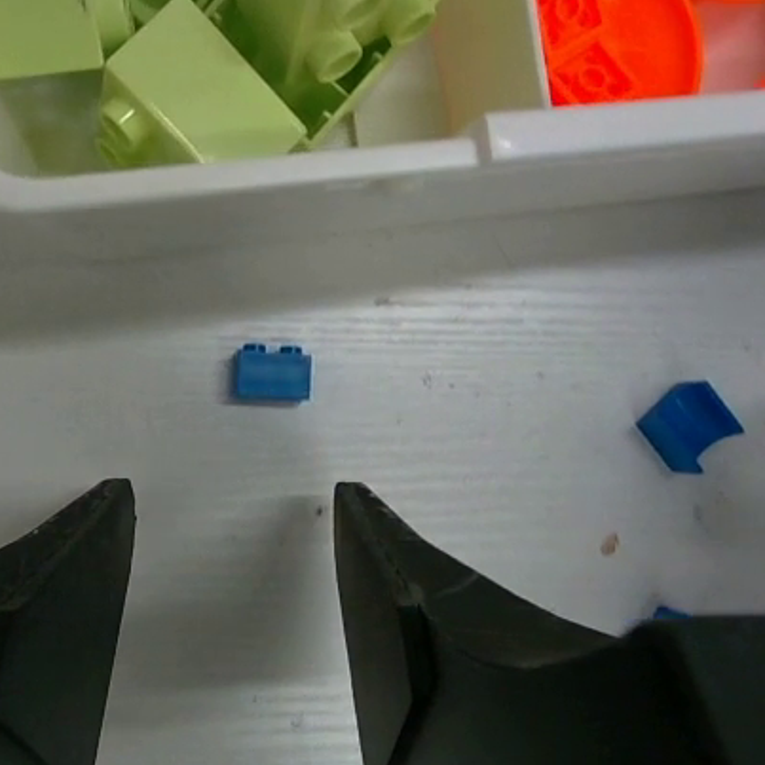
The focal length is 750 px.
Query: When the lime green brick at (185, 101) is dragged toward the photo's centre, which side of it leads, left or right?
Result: Right
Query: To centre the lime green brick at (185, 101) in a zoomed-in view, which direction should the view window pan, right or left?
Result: Left
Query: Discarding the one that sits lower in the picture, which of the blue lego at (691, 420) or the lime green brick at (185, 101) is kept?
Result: The lime green brick
